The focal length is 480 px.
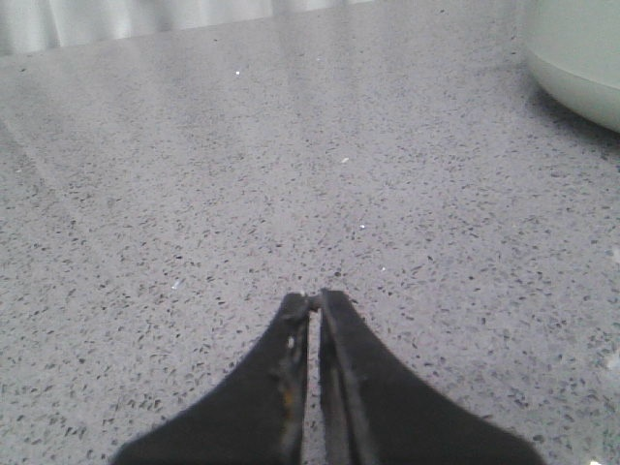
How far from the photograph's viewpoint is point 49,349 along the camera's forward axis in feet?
0.608

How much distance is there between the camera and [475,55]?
38.8 centimetres

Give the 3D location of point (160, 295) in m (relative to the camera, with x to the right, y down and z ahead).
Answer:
(-0.063, 0.035, 0.201)

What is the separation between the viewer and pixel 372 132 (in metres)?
0.300

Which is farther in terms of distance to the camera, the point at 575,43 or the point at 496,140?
the point at 496,140

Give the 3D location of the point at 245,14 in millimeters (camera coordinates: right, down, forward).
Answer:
(-82, -250, 604)

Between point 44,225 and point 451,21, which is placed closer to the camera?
point 44,225

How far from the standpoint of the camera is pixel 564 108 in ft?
0.948

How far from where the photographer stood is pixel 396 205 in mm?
231

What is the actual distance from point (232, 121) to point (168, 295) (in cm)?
17.6

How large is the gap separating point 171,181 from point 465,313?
0.184 m

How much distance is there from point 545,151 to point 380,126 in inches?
3.86

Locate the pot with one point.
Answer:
[581, 52]

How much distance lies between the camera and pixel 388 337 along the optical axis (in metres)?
0.167

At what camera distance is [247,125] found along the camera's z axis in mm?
336

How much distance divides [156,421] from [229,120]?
23.6 centimetres

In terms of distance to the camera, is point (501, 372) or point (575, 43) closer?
point (501, 372)

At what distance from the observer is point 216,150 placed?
0.309 m
